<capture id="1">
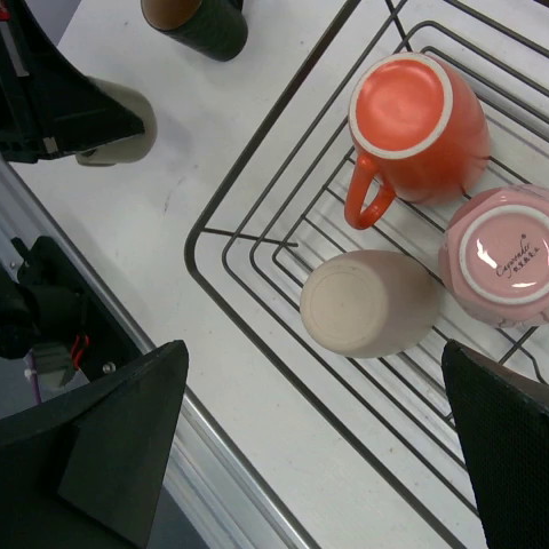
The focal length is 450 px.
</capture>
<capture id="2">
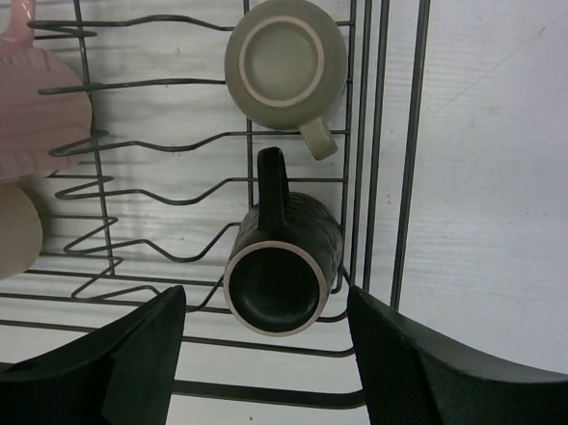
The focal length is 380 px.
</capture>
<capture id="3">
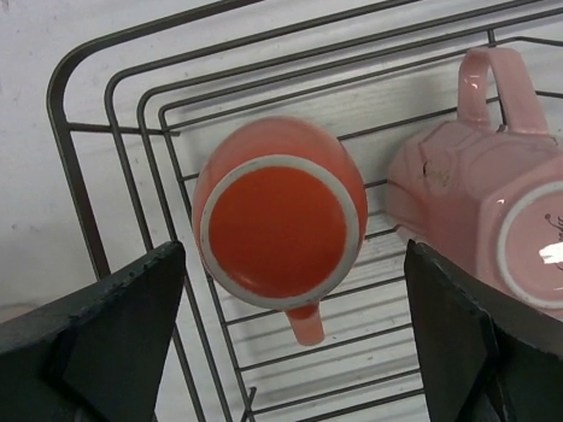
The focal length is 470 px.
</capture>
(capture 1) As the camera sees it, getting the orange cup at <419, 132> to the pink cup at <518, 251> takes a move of 42 mm to the right, 65 mm down and 25 mm back.
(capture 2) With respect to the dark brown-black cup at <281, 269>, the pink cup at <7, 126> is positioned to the left in the frame.
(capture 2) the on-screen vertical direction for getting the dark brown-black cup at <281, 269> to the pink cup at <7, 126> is up
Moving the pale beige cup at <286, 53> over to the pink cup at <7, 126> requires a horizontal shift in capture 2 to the left.
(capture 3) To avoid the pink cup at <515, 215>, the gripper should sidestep left.
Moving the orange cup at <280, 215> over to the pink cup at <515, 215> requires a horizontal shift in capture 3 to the right.
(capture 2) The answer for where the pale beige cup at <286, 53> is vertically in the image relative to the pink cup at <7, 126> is up.
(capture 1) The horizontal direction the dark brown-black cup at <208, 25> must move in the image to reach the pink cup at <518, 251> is right.
